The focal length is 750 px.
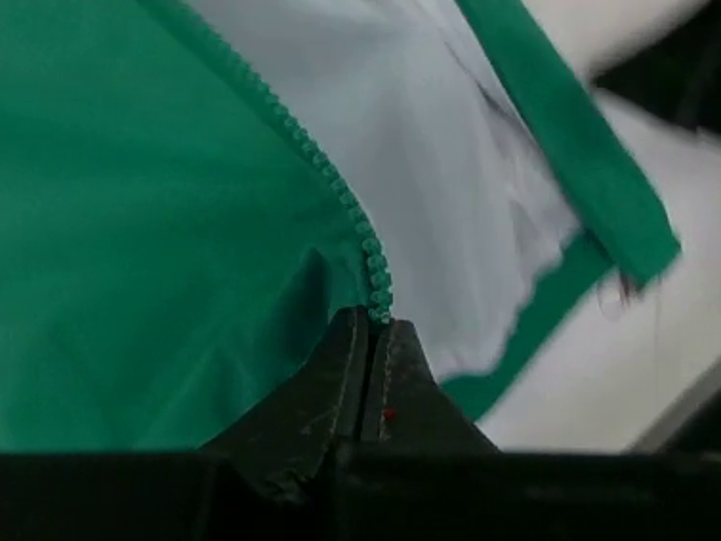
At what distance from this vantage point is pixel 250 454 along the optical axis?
80 mm

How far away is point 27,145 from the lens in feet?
0.919

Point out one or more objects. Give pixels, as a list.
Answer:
- green zipper teeth (344, 197)

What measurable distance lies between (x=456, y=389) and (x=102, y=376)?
0.679 feet

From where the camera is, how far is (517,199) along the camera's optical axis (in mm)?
436

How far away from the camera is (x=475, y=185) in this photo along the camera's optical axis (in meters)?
0.391

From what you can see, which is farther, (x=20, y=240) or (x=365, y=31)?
(x=365, y=31)

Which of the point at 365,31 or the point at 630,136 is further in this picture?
the point at 630,136

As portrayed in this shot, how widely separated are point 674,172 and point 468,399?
0.234m

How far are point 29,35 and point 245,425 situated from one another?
9.50 inches

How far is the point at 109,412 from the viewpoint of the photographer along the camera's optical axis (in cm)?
27.8

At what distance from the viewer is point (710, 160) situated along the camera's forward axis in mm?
531

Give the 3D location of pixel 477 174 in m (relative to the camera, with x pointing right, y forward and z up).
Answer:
(0.062, 0.393, 0.051)

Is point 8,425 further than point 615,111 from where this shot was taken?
No

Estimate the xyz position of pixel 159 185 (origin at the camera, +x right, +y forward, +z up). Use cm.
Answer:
(-7.2, 27.2, 3.0)

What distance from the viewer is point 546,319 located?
46.3cm

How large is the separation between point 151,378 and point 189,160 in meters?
0.078

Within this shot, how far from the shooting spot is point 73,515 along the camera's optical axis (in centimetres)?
3.3
